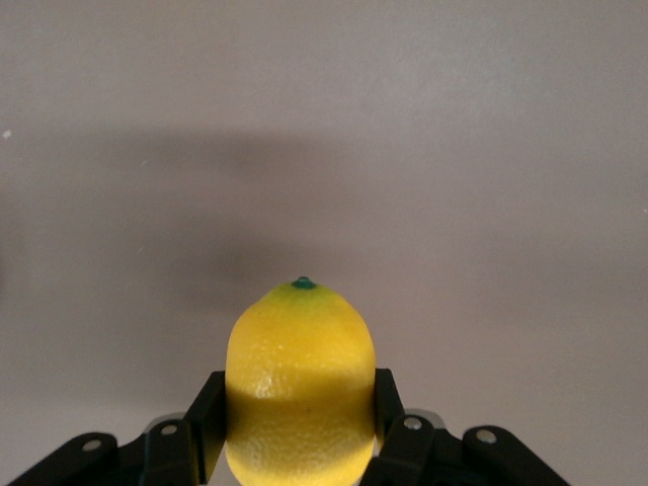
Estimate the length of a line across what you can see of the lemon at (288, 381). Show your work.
Real size ≈ 5.3 cm
Opposite edges: (226, 381), (373, 381)
Size in the image = 373 - 226 = 147 px
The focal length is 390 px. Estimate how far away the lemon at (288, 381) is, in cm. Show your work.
Depth = focal length * real size / size in the image = 390 * 5.3 / 147 = 14.1 cm
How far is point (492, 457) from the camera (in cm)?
9.7
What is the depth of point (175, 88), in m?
0.311
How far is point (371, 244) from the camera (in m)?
0.347
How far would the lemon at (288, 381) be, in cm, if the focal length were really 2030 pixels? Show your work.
Depth = focal length * real size / size in the image = 2030 * 5.3 / 147 = 73.2 cm
